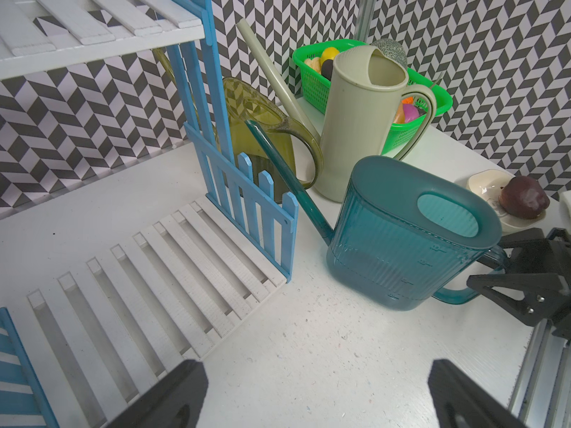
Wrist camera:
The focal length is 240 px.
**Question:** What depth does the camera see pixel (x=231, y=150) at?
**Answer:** The camera sees pixel (x=231, y=150) at a depth of 11.4 in.

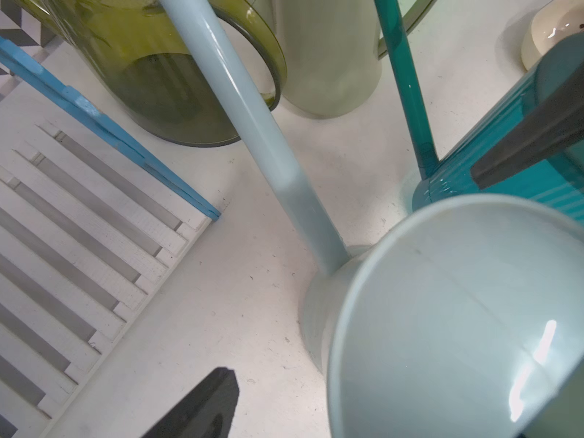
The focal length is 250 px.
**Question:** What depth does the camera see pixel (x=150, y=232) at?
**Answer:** The camera sees pixel (x=150, y=232) at a depth of 11.4 in.

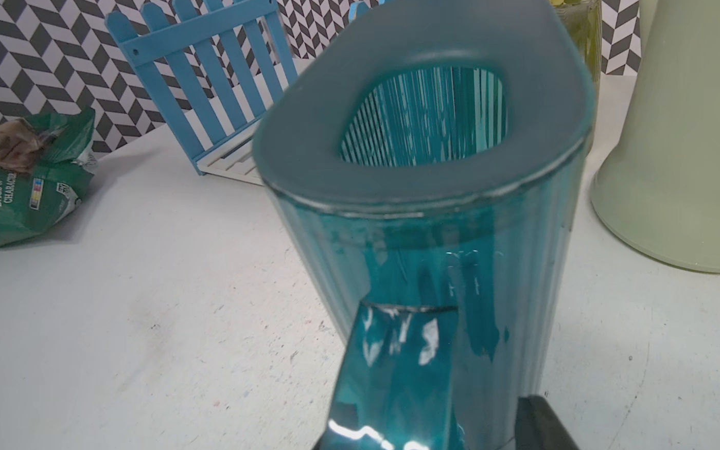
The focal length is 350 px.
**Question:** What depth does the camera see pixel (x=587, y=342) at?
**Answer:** The camera sees pixel (x=587, y=342) at a depth of 8.1 in.

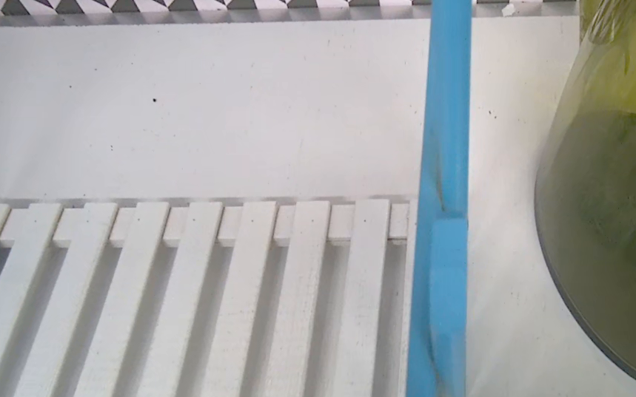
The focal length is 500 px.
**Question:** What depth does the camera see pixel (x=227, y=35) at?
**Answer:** The camera sees pixel (x=227, y=35) at a depth of 16.0 in.

